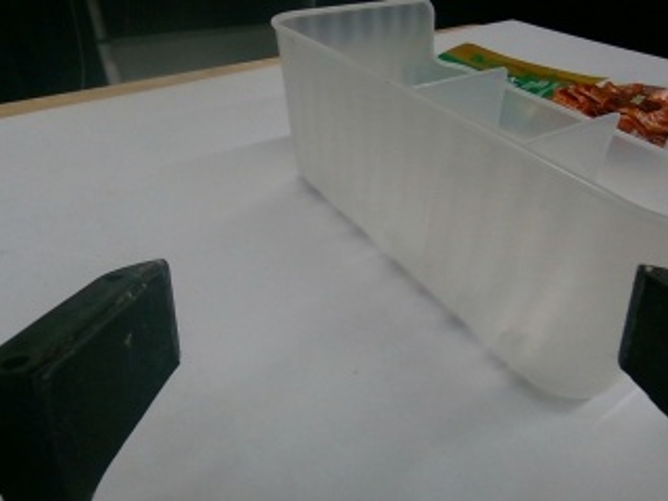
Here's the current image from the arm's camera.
**Question:** If I'm looking through this camera, how far away is the container near (454, 197)?
**Answer:** 6.7 inches

**Question:** Find out if the spot at (341, 416) is farther than 10 inches from the camera
**Answer:** no

**Question:** The spot at (416, 63) — depth?
**Answer:** 12.2 inches

**Question:** I'm checking: the spot at (159, 130) further than 9.6 inches from the camera?
**Answer:** yes

**Question:** The spot at (203, 239) and the spot at (522, 282): which one is nearer to the camera?
**Answer:** the spot at (522, 282)

**Question:** What's the range from the camera to the spot at (276, 337)?
**Answer:** 7.9 inches

